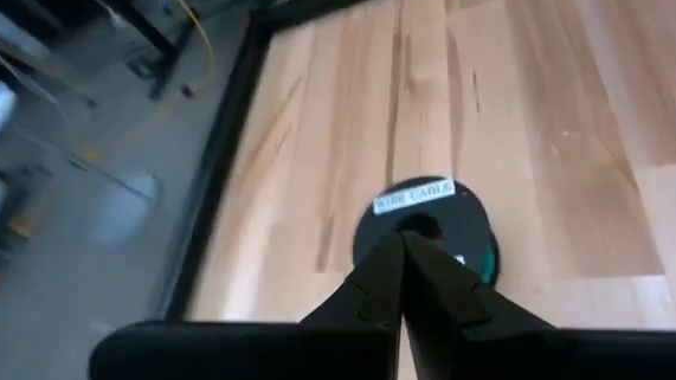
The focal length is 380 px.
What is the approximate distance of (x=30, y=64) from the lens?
3655mm

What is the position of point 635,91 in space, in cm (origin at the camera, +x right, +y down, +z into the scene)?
(16.1, -5.3, 19.8)

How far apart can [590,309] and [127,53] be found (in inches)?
143.67

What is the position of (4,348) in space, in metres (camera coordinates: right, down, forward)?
(-1.584, 0.754, 1.892)

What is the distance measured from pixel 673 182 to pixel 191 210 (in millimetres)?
302

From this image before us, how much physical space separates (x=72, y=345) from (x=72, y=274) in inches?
15.77

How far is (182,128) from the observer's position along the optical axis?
2101 millimetres

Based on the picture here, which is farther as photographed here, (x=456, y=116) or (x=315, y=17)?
(x=315, y=17)

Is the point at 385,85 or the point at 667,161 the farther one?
the point at 385,85

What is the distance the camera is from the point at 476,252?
0.539 feet

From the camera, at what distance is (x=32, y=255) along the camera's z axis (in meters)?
2.22

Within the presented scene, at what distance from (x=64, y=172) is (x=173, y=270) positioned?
9.262 ft

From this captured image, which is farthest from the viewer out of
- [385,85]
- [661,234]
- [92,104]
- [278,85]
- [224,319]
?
[92,104]

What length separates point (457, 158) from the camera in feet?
0.76

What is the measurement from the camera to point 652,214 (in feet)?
0.55

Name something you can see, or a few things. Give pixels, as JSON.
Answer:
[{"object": "blurred cords", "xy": [194, 19]}]

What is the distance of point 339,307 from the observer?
64 mm

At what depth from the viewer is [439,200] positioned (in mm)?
184
